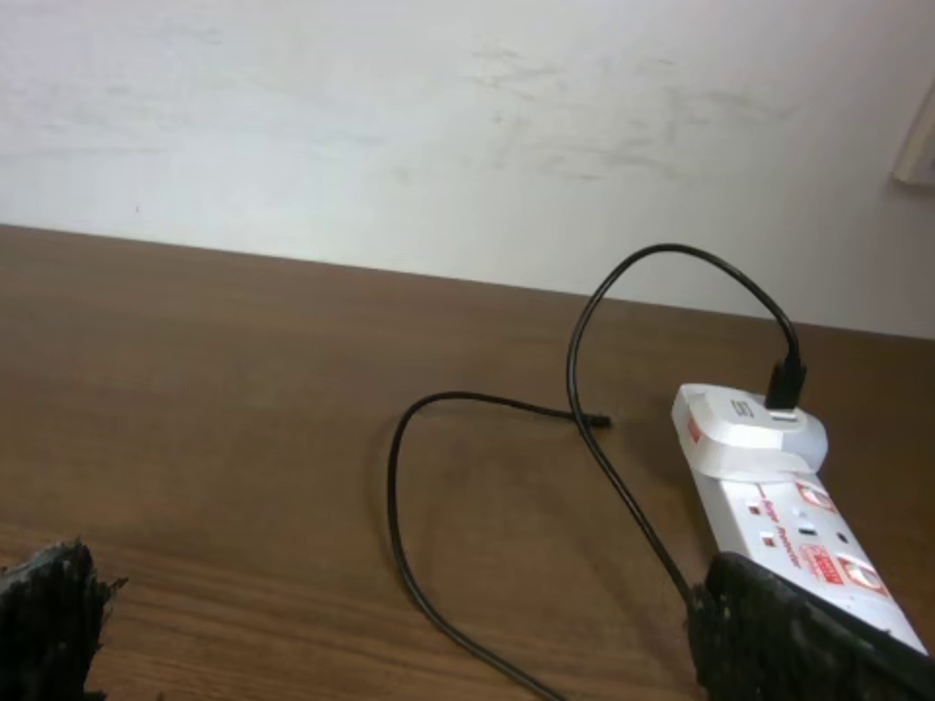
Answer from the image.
The gap between the jaw tips and the white adapter seen at (752, 448) is about thirty-one centimetres.
